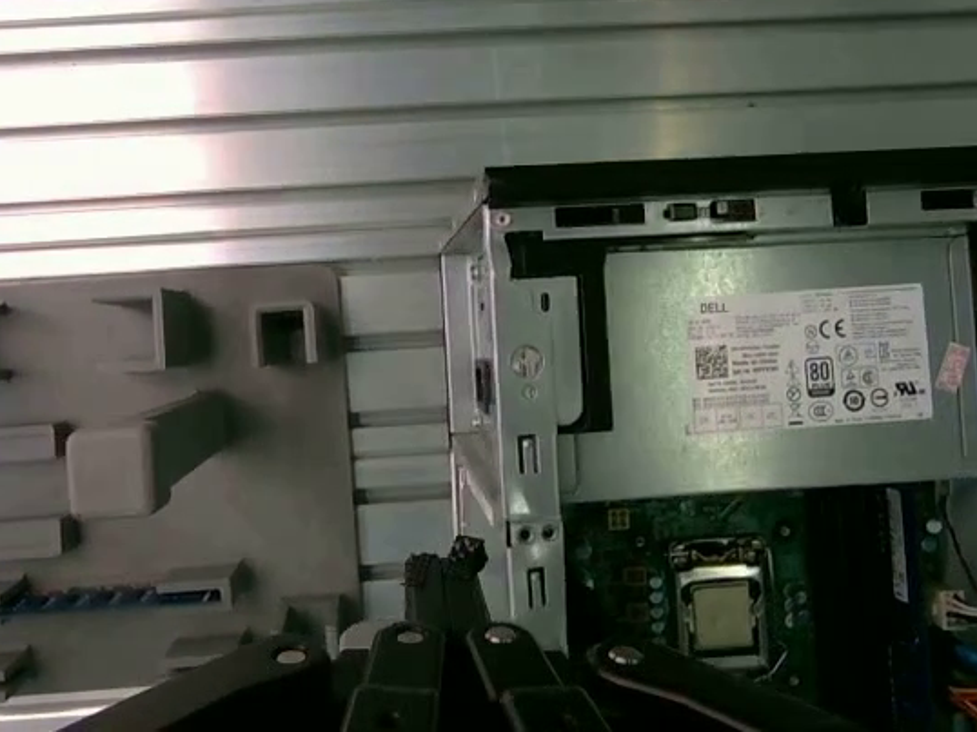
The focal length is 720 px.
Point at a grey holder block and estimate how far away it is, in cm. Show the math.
Pixel: (126, 469)
Endpoints: (136, 421), (161, 505)
Apparent size = √((161 − 136)² + (505 − 421)²) = 88 px
Actual size ≈ 2.8 cm
Distance from the camera = focal length × actual size ÷ apparent size = 720 × 2.8 ÷ 88 = 22.9 cm
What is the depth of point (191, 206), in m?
0.377
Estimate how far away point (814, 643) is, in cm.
35.9
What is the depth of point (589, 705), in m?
0.091
